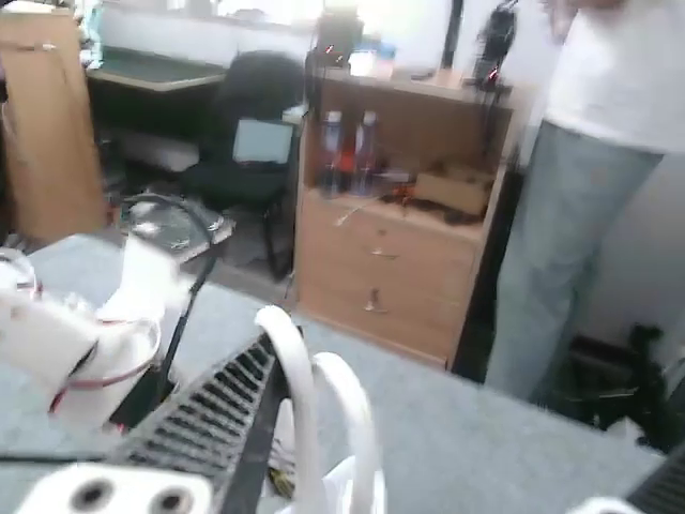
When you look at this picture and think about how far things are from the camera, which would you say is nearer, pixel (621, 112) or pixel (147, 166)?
pixel (621, 112)
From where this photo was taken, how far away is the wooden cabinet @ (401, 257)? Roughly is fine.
1399 mm
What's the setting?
An indoor workshop or lab
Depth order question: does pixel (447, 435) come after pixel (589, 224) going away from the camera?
no
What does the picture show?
A blurry view of a room with white robot parts on a grey surface, a wooden cabinet with bottles on its shelf, a dark chair, and a person standing at the right.
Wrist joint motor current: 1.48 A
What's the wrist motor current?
The wrist joint motor current is 1.48 A.
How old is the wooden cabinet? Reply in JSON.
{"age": null, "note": "can't tell from the photo"}
